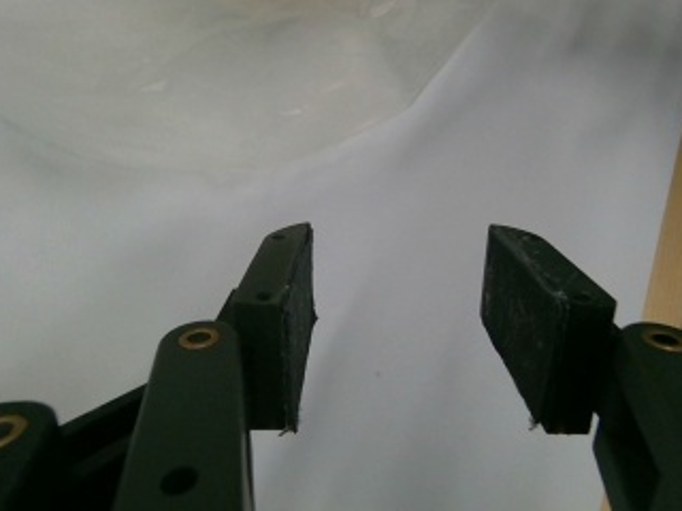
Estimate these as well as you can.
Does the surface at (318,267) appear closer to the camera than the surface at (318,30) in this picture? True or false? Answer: True.
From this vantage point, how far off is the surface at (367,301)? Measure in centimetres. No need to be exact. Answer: 19
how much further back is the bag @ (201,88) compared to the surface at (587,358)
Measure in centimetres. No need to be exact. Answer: 14
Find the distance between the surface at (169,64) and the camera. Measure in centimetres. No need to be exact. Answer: 21
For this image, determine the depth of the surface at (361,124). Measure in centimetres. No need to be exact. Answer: 23
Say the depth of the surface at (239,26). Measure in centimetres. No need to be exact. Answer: 24
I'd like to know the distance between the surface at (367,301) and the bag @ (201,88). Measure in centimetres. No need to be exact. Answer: 12
